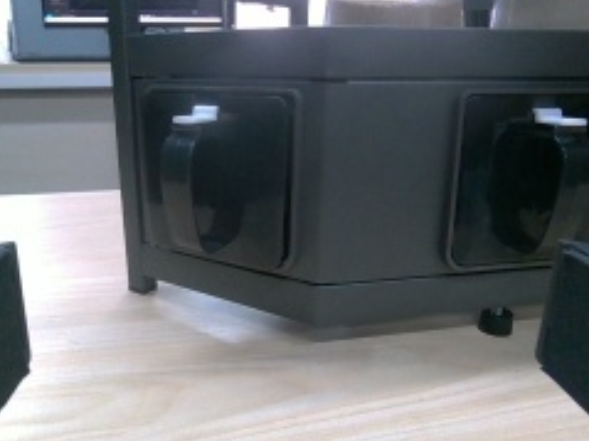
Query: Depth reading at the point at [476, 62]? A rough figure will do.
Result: The camera is 0.25 m from the point at [476, 62].
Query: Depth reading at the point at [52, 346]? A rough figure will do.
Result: The camera is 0.25 m from the point at [52, 346].
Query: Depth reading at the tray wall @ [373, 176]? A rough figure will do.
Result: The camera is 0.25 m from the tray wall @ [373, 176].
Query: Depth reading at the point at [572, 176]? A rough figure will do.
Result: The camera is 0.25 m from the point at [572, 176].
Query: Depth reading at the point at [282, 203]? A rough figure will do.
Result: The camera is 0.25 m from the point at [282, 203].
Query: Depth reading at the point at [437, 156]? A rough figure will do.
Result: The camera is 0.26 m from the point at [437, 156].
